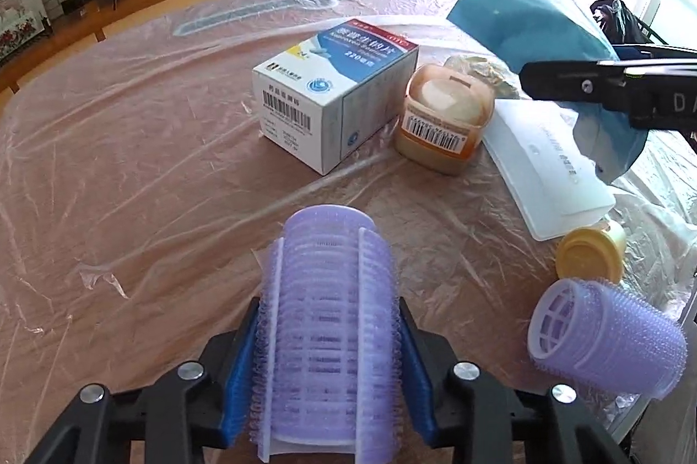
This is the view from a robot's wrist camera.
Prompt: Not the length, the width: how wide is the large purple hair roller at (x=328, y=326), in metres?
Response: About 0.040m, judging by the image.

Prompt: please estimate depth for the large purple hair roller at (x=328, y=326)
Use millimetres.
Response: It's 87mm away.

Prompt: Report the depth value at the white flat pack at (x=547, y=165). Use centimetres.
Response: About 14.0cm.

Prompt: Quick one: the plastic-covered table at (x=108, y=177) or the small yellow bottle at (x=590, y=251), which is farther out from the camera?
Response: The plastic-covered table.

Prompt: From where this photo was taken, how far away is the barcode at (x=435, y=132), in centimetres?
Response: Roughly 14.7cm.

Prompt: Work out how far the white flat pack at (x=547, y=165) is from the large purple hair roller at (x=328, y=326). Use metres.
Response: I get 0.134m.

